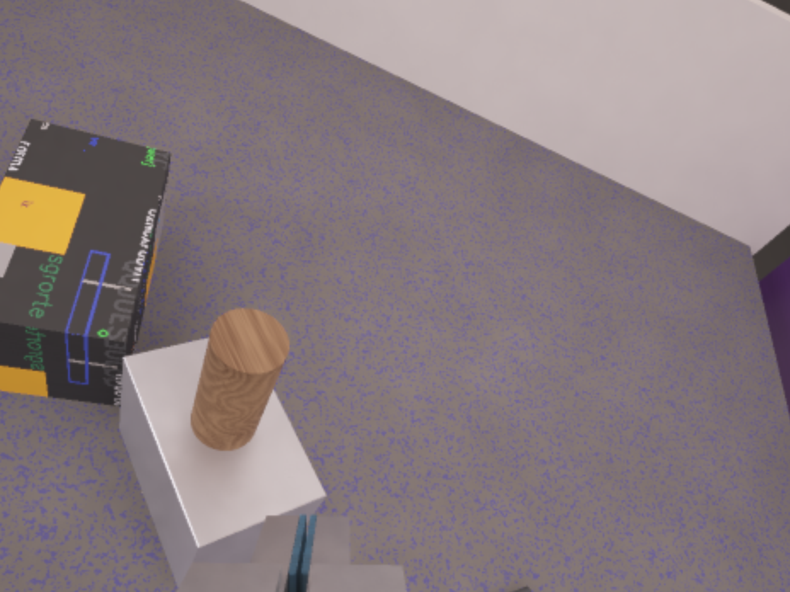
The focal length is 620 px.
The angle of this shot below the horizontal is 44°.
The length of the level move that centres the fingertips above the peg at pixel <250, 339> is 0.096m.
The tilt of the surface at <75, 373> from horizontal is 90°.
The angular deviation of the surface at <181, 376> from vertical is 90°.
